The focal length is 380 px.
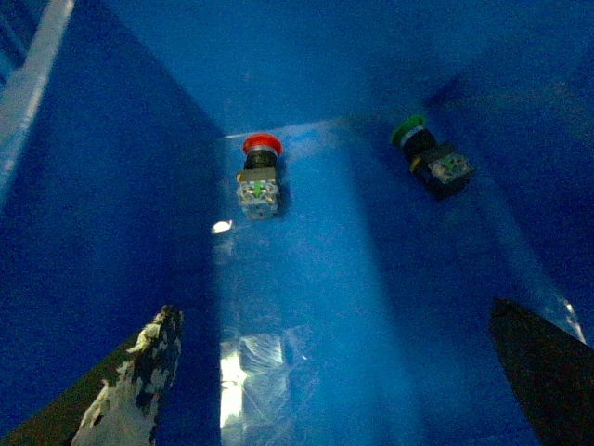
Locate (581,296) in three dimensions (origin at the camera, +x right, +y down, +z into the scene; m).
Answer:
(0.212, 0.050, 0.286)

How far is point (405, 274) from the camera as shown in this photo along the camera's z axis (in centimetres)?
30.3

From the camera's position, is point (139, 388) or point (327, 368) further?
point (327, 368)

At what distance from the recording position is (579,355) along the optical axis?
0.08 metres

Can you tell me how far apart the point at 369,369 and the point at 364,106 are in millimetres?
264

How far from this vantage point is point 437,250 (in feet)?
1.02

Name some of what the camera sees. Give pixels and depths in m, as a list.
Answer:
- green button (432,156): 0.335 m
- red button (261,176): 0.326 m
- big blue bin (306,317): 0.289 m

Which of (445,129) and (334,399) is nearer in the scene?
(334,399)

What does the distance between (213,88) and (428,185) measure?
220 millimetres

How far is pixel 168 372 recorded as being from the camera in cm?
9.1

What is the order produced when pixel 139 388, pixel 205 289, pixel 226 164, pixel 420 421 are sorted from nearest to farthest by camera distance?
pixel 139 388
pixel 420 421
pixel 205 289
pixel 226 164

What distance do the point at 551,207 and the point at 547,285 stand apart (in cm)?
7.2

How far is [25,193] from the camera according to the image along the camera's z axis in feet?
0.53

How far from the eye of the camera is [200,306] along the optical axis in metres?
0.30

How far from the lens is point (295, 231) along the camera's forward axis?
0.33 metres

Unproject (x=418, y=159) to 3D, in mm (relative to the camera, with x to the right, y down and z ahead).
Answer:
(102, -66, 340)

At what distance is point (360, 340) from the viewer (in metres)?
0.28
